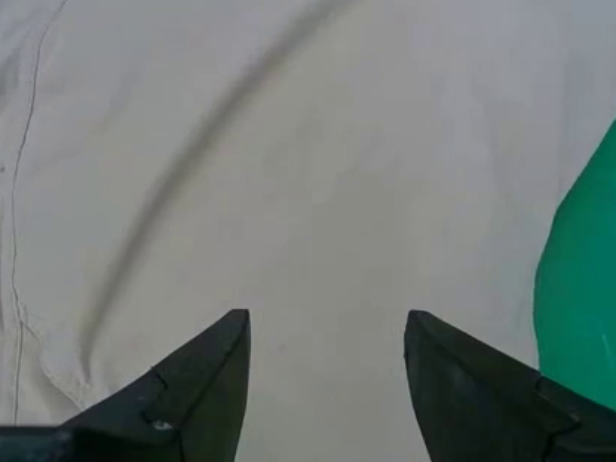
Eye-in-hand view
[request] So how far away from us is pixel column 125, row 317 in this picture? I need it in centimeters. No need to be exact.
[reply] 28 centimeters or so.
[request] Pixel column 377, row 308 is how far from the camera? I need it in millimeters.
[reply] It's 251 millimeters away.
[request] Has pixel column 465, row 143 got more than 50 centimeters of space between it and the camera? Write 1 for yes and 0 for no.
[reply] 0
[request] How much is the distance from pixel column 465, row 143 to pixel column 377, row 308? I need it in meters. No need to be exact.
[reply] Around 0.10 meters.
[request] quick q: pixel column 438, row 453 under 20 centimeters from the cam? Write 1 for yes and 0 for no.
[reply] 1
